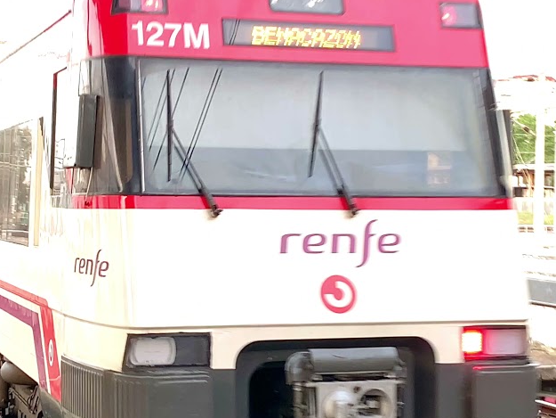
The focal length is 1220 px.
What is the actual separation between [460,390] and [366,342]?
57cm

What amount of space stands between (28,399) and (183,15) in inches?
146

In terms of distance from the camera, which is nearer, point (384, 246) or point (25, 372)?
point (384, 246)

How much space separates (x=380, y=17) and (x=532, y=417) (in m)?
2.33

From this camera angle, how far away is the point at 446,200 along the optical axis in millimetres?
6606

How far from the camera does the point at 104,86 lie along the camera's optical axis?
20.5 feet

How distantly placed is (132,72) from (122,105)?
177 mm

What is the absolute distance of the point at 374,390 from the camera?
20.5 feet

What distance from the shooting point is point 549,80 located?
45567 mm

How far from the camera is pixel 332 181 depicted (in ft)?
21.1

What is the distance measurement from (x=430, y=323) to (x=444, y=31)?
1636 mm

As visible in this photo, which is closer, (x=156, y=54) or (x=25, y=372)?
(x=156, y=54)

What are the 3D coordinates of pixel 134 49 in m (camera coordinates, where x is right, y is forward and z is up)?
(-0.73, 6.23, 0.81)

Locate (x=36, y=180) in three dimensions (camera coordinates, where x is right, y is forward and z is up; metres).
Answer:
(-1.53, 7.76, 0.18)

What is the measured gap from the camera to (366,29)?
21.9ft

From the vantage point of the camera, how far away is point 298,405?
6230mm

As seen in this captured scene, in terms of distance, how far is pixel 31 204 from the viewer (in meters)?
7.78

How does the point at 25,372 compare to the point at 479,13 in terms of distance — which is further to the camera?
the point at 25,372

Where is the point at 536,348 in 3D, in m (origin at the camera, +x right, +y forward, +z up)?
(3.83, 17.96, -2.07)

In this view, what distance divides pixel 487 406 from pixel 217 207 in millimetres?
1796

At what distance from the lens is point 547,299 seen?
1733 cm
